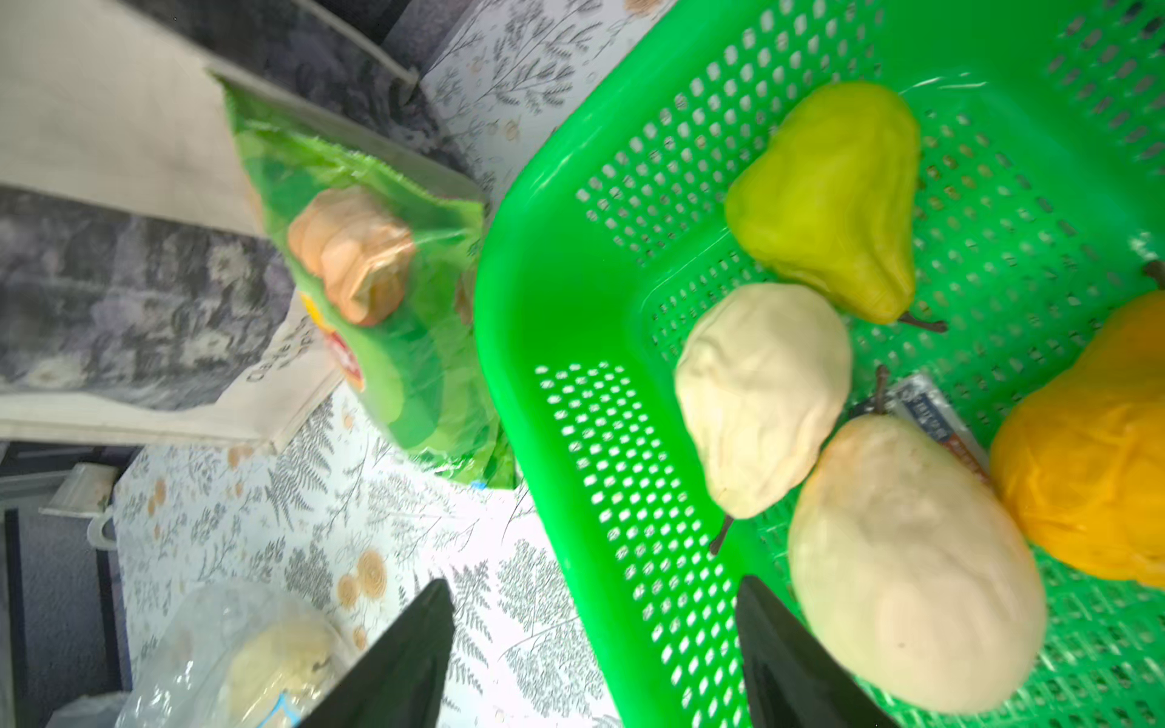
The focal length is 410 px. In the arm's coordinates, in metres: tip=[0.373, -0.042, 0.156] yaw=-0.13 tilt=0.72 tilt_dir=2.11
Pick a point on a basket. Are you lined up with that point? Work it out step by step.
Basket: at (541, 301)
Spot straight below the gripper: (718, 486)
Gap right in the picture ≈ -0.066 m
Gap up in the picture ≈ 0.087 m
Picture right, in the arm's axes = (cos(yaw), sin(yaw)) = (cos(-0.13), sin(-0.13)) = (0.992, -0.130)
Picture up, in the arm's axes = (-sin(yaw), cos(yaw)) = (0.130, 0.992)
Move = gap right × picture right + gap up × picture up = -0.066 × (0.992, -0.130) + 0.087 × (0.130, 0.992) = (-0.054, 0.095) m
Target = tip + move = (0.373, -0.042) + (-0.054, 0.095) = (0.319, 0.053) m
Distance to move = √((-0.054)² + 0.095²) = 0.109 m
Lined up (within 0.02 m)? 0.109 ≥ 0.02, so no
